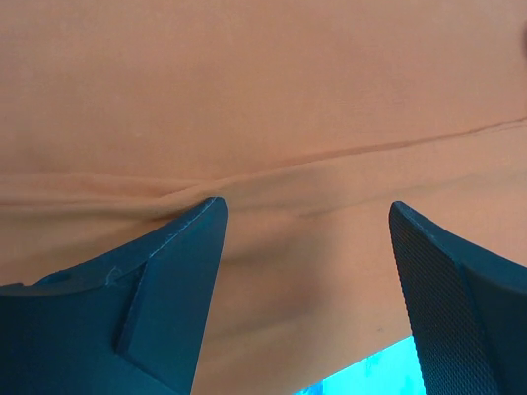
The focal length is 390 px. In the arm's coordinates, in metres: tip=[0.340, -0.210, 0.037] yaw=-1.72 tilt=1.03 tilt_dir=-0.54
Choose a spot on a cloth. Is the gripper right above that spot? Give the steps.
Cloth: at (313, 74)
Spot straight below the gripper: (283, 206)
Error right in the image ≈ 0.015 m
Error up in the image ≈ 0.059 m
Image right, in the arm's axes = (cos(yaw), sin(yaw)) = (cos(-1.72), sin(-1.72)) = (-0.149, -0.989)
Image up, in the arm's axes = (-sin(yaw), cos(yaw)) = (0.989, -0.149)
Move = error right × image right + error up × image up = 0.015 × (-0.149, -0.989) + 0.059 × (0.989, -0.149) = (0.056, -0.024) m
Target = tip + move = (0.340, -0.210) + (0.056, -0.024) = (0.396, -0.234) m
Distance to move = √(0.056² + (-0.024)²) = 0.061 m
Lined up (within 0.02 m)? 0.061 ≥ 0.02, so no
